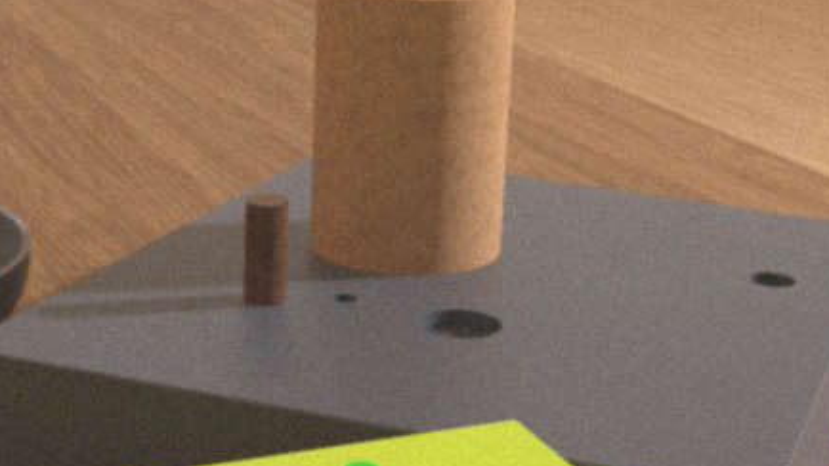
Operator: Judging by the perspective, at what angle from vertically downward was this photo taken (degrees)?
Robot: roughly 73°
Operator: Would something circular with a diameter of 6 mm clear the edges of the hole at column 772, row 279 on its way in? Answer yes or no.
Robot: yes
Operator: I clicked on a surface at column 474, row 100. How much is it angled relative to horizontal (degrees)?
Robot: roughly 90°
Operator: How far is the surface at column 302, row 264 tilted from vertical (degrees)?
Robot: roughly 90°
